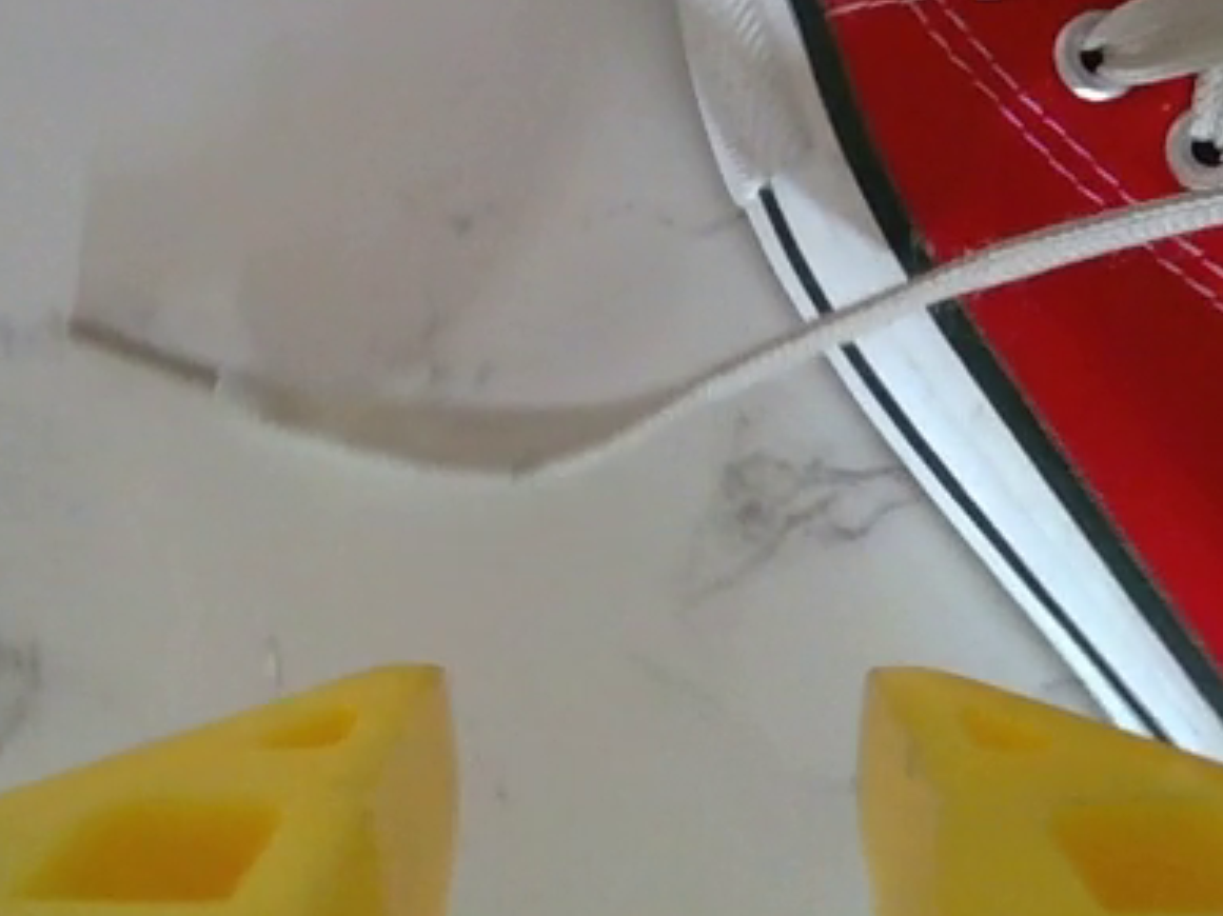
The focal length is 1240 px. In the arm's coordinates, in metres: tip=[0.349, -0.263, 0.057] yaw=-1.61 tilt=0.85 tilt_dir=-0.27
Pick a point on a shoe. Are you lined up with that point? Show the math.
Shoe: at (1155, 415)
Going straight down, the gripper lands at: (556, 729)
Error right in the image ≈ 0.057 m
Error up in the image ≈ 0.031 m
Image right, in the arm's axes = (cos(yaw), sin(yaw)) = (cos(-1.61), sin(-1.61)) = (-0.039, -0.999)
Image up, in the arm's axes = (-sin(yaw), cos(yaw)) = (0.999, -0.039)
Move = error right * image right + error up * image up = 0.057 * (-0.039, -0.999) + 0.031 * (0.999, -0.039) = (0.029, -0.058) m
New position = tip + move = (0.349, -0.263) + (0.029, -0.058) = (0.378, -0.321) m
Distance to move = sqrt(0.029^2 + (-0.058)^2) = 0.065 m
Lined up (within 0.02 m)? 0.065 >= 0.02, so no
